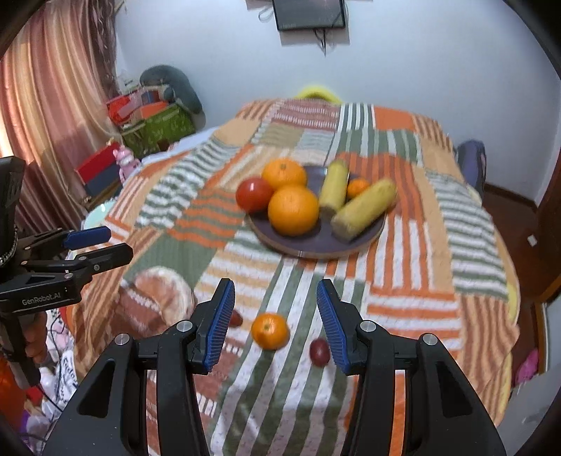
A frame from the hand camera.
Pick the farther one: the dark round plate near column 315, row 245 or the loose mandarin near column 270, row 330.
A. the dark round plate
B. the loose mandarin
A. the dark round plate
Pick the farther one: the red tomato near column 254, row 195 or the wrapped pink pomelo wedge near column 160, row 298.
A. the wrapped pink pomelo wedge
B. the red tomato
B. the red tomato
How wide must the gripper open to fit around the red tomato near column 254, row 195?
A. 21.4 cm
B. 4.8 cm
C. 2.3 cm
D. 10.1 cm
B. 4.8 cm
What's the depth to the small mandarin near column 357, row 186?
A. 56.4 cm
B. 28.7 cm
B. 28.7 cm
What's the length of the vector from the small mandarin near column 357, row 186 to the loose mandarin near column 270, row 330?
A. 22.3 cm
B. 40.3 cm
A. 22.3 cm
